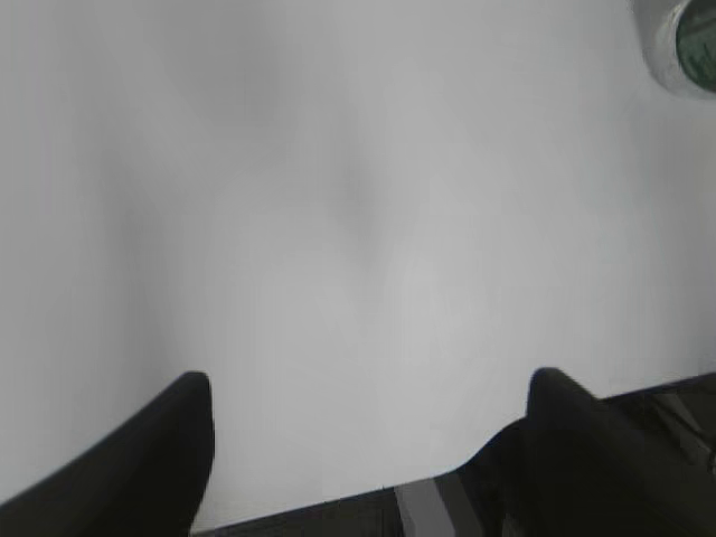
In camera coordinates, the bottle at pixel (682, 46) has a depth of 30.0 centimetres.
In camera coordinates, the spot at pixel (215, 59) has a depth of 32.8 centimetres.
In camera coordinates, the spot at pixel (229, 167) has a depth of 33.4 centimetres.
